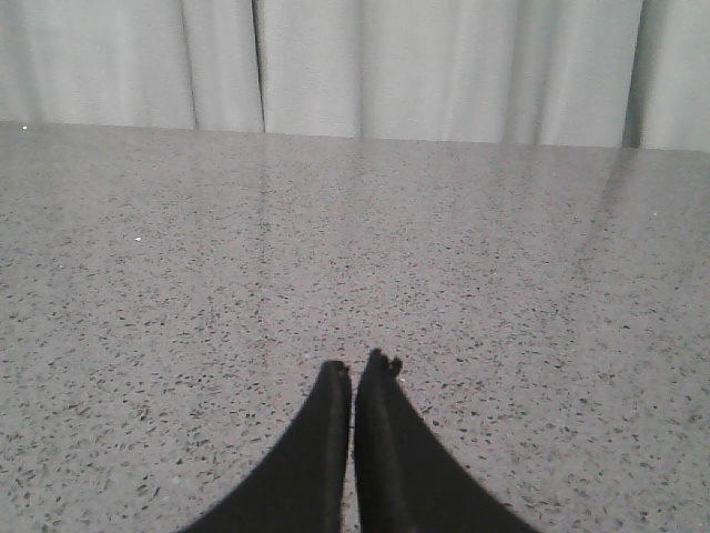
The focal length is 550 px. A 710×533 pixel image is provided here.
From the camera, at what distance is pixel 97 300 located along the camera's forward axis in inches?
11.21

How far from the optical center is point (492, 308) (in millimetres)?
299

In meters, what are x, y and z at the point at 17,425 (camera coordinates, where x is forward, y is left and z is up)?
(0.206, 0.127, -0.068)

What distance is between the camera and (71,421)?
0.210m

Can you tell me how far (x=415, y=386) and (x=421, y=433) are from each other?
15.7 cm

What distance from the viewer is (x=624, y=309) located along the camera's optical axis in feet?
1.000

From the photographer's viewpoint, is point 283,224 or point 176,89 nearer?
point 283,224

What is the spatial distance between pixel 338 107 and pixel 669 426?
438 millimetres

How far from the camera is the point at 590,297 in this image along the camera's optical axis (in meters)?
0.315

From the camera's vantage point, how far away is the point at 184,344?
0.255 m

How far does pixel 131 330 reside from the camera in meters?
0.263

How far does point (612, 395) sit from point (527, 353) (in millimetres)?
40

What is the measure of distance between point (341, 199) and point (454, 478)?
1.198ft

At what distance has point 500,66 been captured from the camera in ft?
1.848

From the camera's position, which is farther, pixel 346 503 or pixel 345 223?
pixel 345 223

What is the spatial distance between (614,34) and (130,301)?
20.65 inches

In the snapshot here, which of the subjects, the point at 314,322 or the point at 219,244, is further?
the point at 219,244

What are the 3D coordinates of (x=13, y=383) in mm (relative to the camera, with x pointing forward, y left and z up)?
(227, 140, -57)

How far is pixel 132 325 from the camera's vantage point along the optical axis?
26.7 centimetres

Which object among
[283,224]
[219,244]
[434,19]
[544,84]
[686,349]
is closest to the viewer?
[686,349]

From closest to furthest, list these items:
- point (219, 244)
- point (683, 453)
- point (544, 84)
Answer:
point (683, 453) < point (219, 244) < point (544, 84)

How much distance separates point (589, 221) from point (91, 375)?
0.351 metres

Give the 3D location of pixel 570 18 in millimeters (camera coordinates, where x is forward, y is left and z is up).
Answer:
(547, -213, 224)
